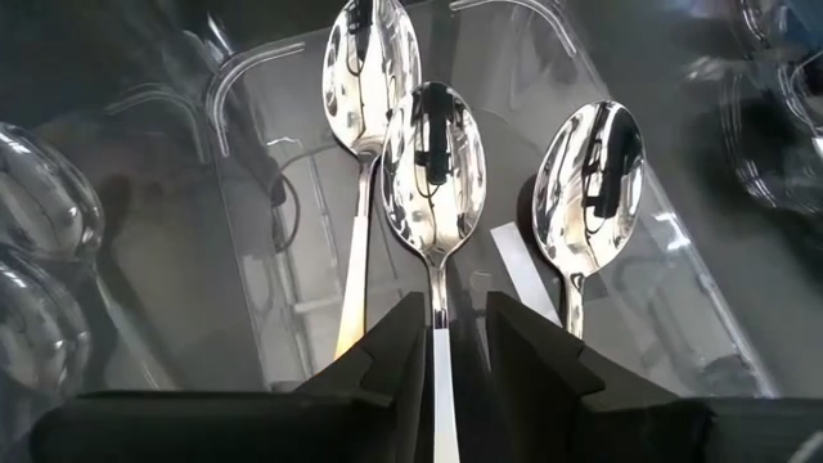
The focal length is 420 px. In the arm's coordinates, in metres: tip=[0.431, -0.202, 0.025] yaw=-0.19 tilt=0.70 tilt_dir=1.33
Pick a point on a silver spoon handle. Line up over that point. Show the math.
Silver spoon handle: at (439, 291)
Going straight down, the gripper lands at: (446, 319)
Gap right in the picture ≈ -0.002 m
Gap up in the picture ≈ 0.008 m
Picture right, in the arm's axes = (cos(yaw), sin(yaw)) = (cos(-0.19), sin(-0.19)) = (0.982, -0.189)
Picture up, in the arm's axes = (-sin(yaw), cos(yaw)) = (0.189, 0.982)
Move = gap right × picture right + gap up × picture up = -0.002 × (0.982, -0.189) + 0.008 × (0.189, 0.982) = (0.000, 0.008) m
Target = tip + move = (0.431, -0.202) + (0.000, 0.008) = (0.431, -0.194) m
Distance to move = √(0.000² + 0.008²) = 0.008 m
Already lined up (within 0.02 m)? 0.008 < 0.02, so yes
